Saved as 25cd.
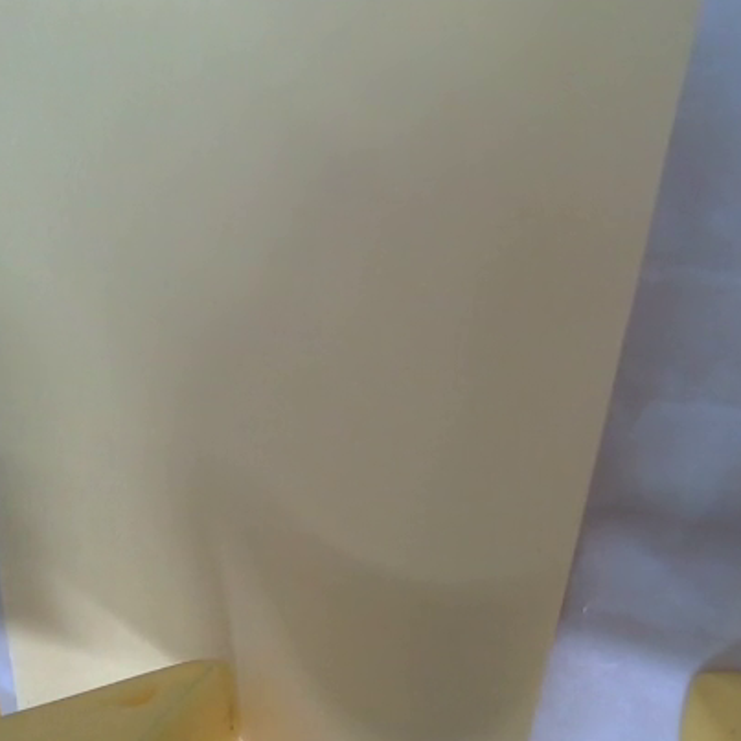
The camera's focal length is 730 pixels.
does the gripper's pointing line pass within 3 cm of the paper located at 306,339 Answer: No
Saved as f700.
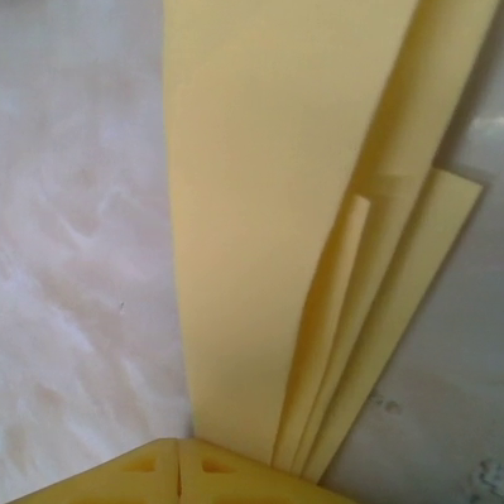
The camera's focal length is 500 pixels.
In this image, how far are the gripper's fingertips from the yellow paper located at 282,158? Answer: Around 5.9 cm
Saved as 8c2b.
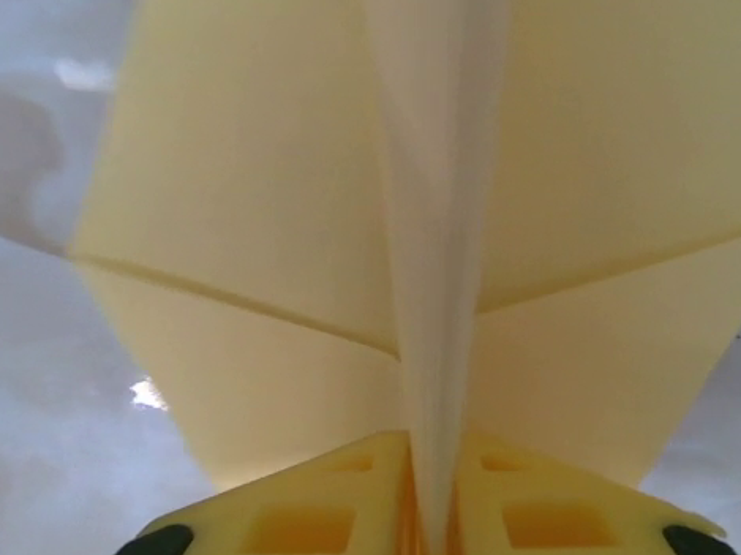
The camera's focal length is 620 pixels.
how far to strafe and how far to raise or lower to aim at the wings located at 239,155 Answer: 3.0 cm to the left, then 4.0 cm up
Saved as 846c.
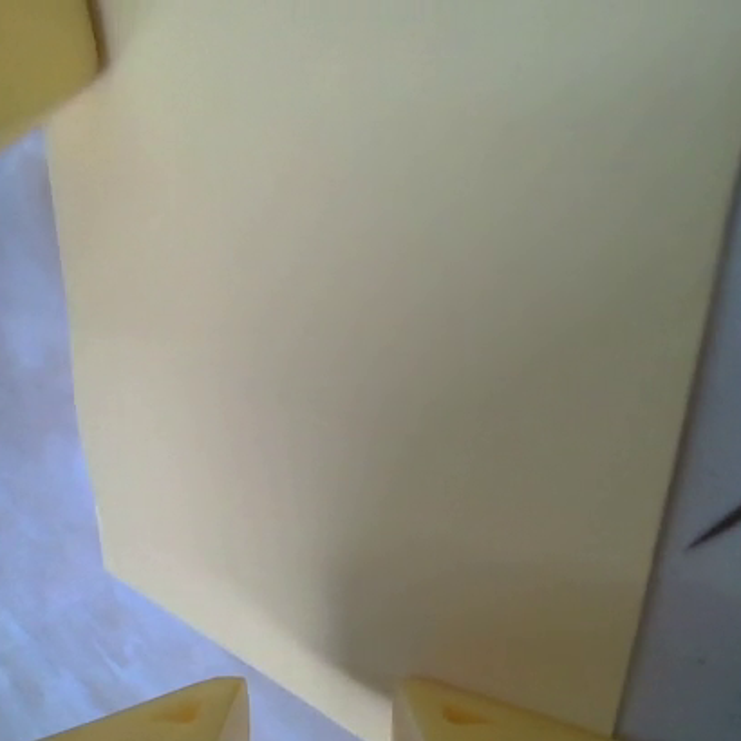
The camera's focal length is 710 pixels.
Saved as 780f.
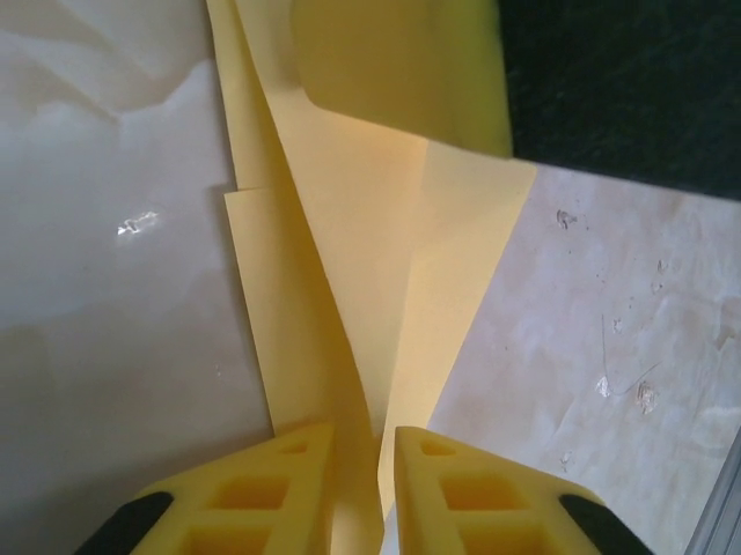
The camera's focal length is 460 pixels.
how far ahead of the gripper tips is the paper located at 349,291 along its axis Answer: Around 1.5 cm
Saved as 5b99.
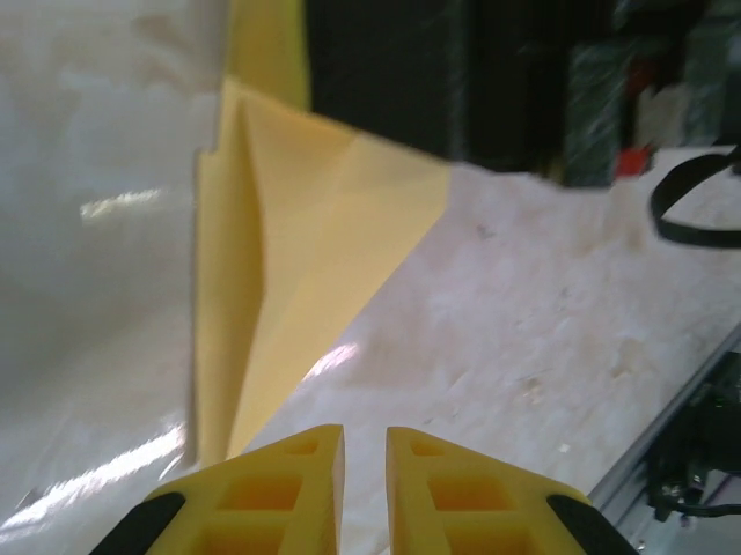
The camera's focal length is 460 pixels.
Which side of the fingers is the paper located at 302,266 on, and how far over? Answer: 2.1 cm to the left
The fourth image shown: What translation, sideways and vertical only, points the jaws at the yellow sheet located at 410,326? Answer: 0.9 cm to the right, then 5.1 cm up
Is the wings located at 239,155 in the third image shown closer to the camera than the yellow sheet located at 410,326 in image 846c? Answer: No
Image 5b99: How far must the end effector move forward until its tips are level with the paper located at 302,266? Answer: Around 6.6 cm
